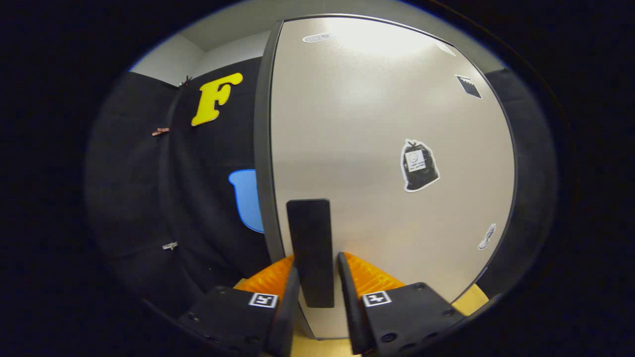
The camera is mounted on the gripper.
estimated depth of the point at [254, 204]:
63.2 cm
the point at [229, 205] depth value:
65.0 cm
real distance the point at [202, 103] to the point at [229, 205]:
63.7 cm
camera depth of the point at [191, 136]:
59.4 cm
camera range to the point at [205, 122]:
59.0 cm
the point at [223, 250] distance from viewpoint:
66.2 cm
